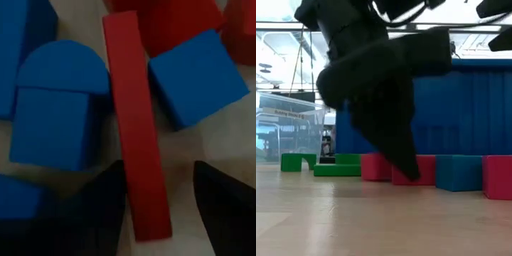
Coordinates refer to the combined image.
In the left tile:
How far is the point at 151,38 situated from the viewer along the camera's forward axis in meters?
0.113

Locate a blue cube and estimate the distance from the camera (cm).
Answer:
[198, 79], 8.9 cm

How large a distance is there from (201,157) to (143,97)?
1.86 inches

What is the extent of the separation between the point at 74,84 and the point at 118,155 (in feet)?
0.141

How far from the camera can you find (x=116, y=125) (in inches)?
4.71

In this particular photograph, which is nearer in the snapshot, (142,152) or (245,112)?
(142,152)

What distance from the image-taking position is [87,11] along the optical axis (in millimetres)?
127

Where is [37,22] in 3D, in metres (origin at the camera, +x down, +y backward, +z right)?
(-0.048, -0.107, -0.041)

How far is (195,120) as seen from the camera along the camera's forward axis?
0.286ft

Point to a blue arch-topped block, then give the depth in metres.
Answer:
[63,67], 0.094 metres

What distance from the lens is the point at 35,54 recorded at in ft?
0.315

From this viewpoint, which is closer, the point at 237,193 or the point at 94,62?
the point at 237,193

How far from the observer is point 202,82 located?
0.289 feet

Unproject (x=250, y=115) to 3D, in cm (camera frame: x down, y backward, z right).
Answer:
(-0.6, -11.3, 6.2)

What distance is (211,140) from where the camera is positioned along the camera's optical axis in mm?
114

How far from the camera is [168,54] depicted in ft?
0.298

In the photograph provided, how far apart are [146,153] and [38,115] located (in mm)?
45

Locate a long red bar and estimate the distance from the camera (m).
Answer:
(136, 121), 0.088 m

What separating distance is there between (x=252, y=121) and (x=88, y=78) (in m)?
0.082

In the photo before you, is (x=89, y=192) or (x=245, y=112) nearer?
(x=89, y=192)
